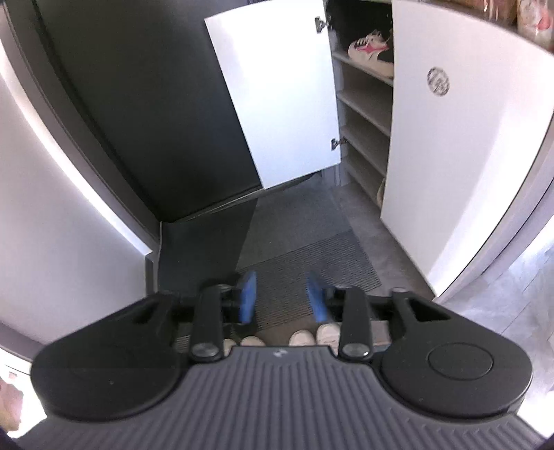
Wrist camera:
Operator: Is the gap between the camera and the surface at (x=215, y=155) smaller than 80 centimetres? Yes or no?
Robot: no
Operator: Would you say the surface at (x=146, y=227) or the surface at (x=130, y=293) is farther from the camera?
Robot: That's the surface at (x=146, y=227).
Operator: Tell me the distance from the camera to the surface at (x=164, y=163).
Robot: The camera is 107.8 centimetres from the surface at (x=164, y=163).
